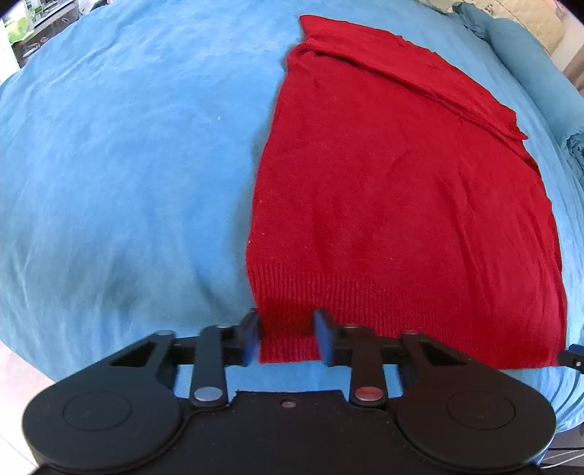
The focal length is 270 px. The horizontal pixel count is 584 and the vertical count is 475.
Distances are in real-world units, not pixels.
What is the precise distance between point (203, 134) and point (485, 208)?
29.4cm

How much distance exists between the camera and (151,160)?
18.5 centimetres

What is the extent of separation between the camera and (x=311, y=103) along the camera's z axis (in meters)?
0.235

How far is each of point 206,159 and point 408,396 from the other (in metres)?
0.198

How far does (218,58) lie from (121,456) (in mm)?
338

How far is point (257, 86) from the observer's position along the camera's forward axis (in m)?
0.235

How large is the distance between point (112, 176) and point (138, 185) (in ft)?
0.089

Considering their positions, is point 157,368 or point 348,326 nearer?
point 157,368

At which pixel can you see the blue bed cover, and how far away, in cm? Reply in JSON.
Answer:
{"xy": [127, 164], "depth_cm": 18.0}

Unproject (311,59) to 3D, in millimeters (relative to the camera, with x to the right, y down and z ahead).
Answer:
(27, -232, 268)

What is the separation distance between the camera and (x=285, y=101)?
0.754ft

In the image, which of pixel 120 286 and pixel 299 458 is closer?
pixel 299 458

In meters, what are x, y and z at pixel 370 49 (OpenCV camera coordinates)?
(0.122, -0.306, 0.313)

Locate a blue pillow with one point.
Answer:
[529, 62]

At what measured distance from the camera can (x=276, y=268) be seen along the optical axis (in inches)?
6.68

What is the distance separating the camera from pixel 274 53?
0.265 metres

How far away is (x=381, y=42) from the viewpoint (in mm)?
339

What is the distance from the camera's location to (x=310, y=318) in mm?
162

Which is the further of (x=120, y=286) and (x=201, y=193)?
(x=201, y=193)

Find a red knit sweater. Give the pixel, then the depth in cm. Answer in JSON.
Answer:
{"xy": [402, 201], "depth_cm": 21.4}
